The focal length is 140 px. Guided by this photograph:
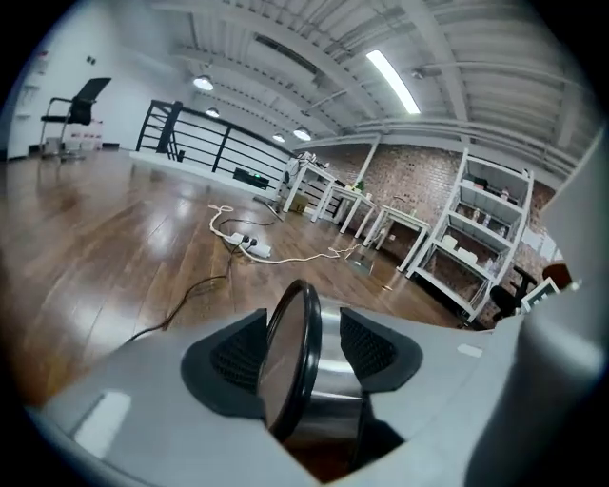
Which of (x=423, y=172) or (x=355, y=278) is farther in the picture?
(x=423, y=172)

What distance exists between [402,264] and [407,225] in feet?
1.91

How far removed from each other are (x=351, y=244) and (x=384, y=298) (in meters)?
1.10

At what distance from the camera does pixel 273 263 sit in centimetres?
64.9

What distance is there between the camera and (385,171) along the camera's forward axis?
9.046 ft

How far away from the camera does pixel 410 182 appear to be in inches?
90.48

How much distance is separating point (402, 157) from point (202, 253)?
3.66 m

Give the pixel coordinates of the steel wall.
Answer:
[333,379]

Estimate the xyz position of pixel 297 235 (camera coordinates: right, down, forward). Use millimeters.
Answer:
(-57, -45, 1215)

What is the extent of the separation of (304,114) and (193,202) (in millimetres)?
4104

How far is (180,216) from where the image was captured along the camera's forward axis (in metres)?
0.62

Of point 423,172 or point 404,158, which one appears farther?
point 404,158

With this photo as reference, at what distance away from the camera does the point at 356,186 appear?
2504 millimetres

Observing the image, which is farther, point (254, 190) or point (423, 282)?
point (254, 190)

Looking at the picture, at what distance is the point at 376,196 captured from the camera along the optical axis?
9.533ft

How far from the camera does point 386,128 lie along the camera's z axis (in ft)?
8.11

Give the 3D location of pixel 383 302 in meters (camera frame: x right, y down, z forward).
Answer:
(0.461, 0.365, 0.741)

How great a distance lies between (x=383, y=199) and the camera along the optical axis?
2755 mm
